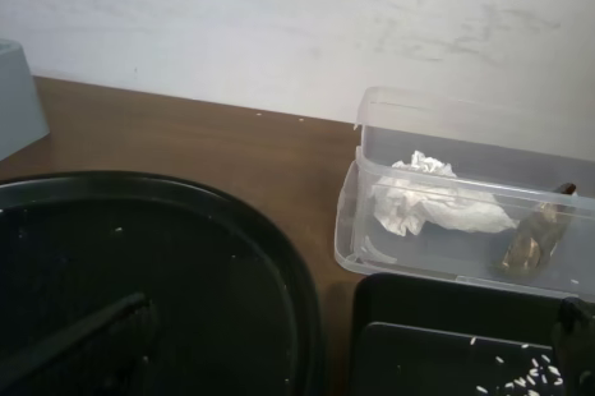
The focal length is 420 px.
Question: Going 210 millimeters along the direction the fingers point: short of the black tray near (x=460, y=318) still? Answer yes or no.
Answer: no

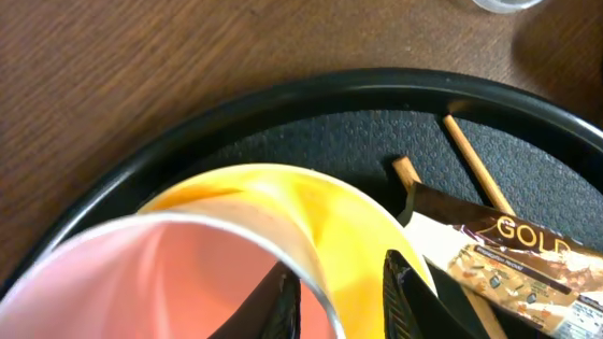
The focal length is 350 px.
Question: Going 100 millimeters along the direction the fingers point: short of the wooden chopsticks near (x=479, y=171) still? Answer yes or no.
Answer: no

